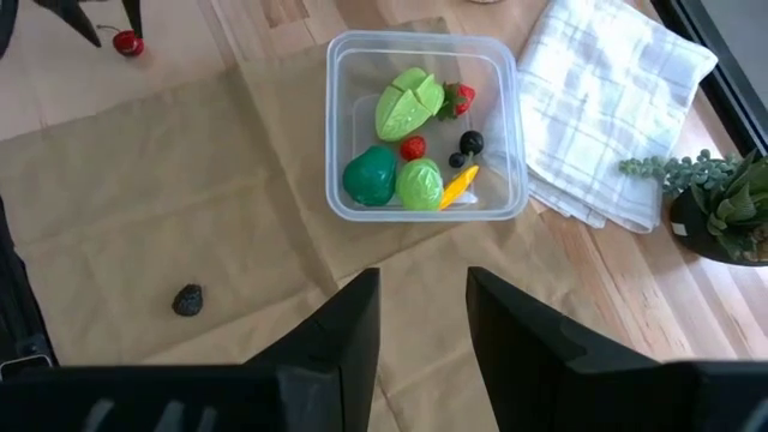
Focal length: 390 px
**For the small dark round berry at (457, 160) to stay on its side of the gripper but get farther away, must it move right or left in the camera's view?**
Right

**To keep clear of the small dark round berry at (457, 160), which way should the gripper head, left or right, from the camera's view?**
Left

